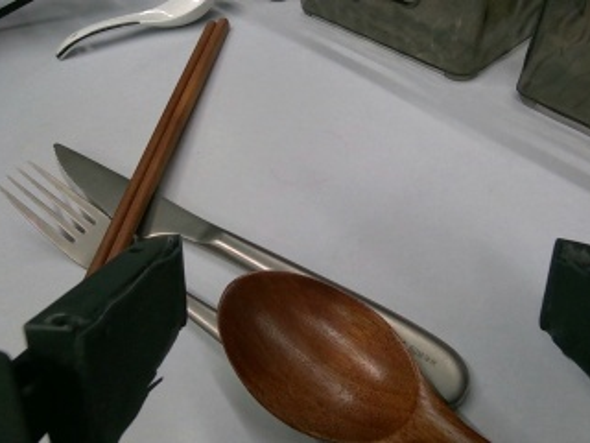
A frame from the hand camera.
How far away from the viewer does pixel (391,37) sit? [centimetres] around 23.4 cm
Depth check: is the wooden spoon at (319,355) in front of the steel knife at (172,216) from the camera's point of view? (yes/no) yes
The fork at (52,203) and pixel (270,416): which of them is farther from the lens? the fork at (52,203)
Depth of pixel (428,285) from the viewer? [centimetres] around 14.2 cm
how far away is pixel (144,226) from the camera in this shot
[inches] around 7.1 in
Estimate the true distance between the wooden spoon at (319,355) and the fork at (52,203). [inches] around 6.5 in
